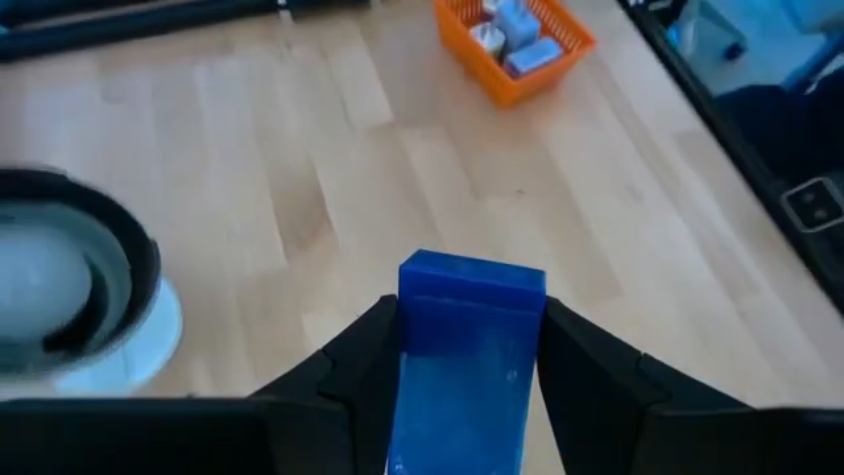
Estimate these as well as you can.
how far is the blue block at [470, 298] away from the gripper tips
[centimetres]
1.3 centimetres from the fingertips.
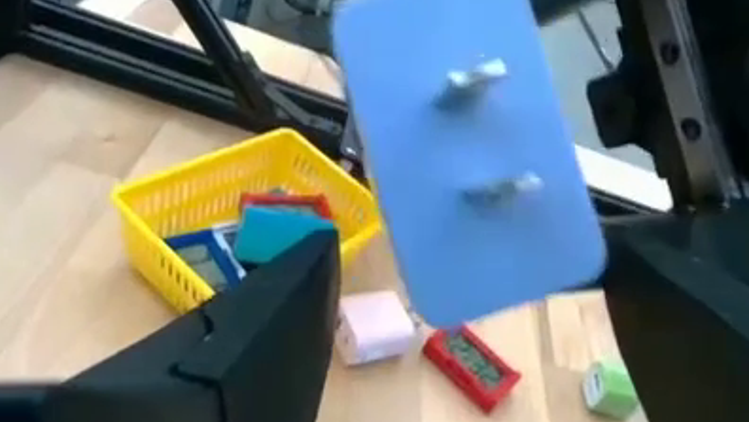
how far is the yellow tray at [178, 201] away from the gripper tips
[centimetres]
34.1 centimetres from the fingertips.
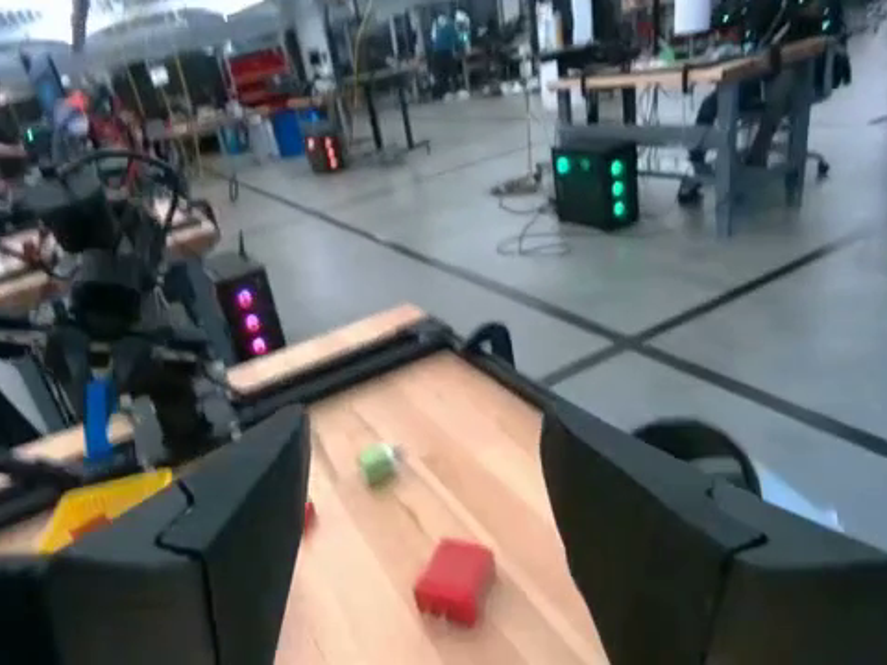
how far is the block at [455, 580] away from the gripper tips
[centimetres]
38.6 centimetres from the fingertips.
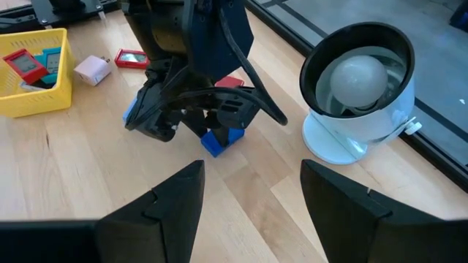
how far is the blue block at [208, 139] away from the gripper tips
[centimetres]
24.7 centimetres from the fingertips.
